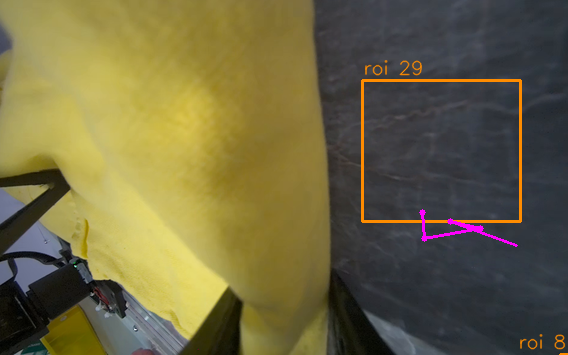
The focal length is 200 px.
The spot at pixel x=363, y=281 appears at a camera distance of 0.088 meters.
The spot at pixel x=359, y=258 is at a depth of 0.085 meters.
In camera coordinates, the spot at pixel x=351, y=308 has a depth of 0.073 meters.
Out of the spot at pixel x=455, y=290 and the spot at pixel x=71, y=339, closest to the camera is the spot at pixel x=455, y=290.
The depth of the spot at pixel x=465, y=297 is 0.070 meters.
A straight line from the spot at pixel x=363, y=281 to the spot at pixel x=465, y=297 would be 0.034 meters long.
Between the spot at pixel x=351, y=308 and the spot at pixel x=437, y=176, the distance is 0.051 meters.
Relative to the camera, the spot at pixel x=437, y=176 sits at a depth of 0.062 meters.
